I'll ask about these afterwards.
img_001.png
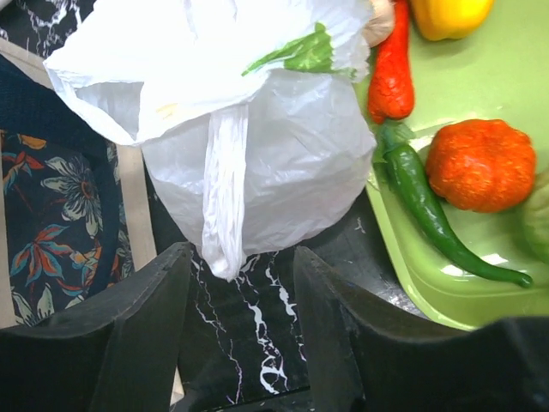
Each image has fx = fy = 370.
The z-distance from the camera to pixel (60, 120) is 24 centimetres.
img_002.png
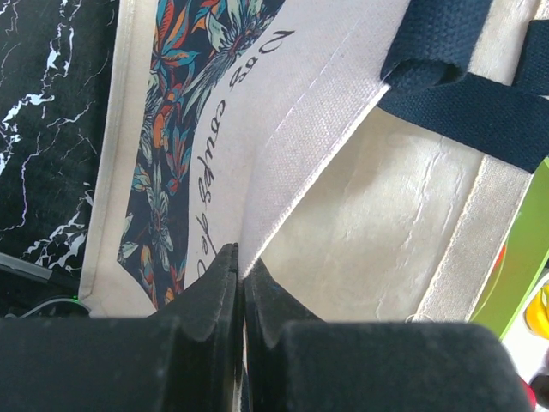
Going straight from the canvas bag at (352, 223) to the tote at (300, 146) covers 13 centimetres.
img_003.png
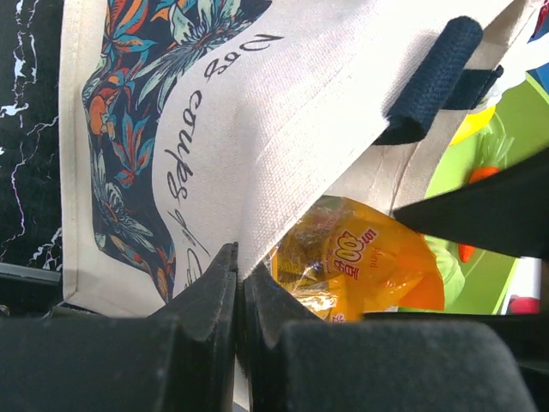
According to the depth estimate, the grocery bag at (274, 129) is 12 centimetres from the camera.
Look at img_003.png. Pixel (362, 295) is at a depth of 24 centimetres.
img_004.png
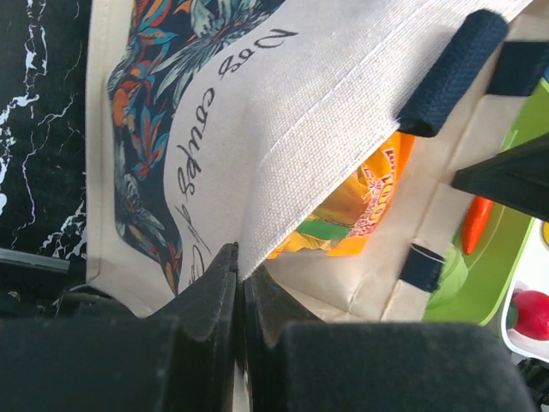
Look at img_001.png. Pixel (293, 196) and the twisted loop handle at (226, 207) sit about 6 centimetres from each other.
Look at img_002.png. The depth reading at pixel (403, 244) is 23 centimetres.
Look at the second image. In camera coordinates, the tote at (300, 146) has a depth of 12 centimetres.
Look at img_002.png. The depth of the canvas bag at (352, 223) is 24 centimetres.
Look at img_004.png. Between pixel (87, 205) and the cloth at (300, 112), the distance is 31 centimetres.
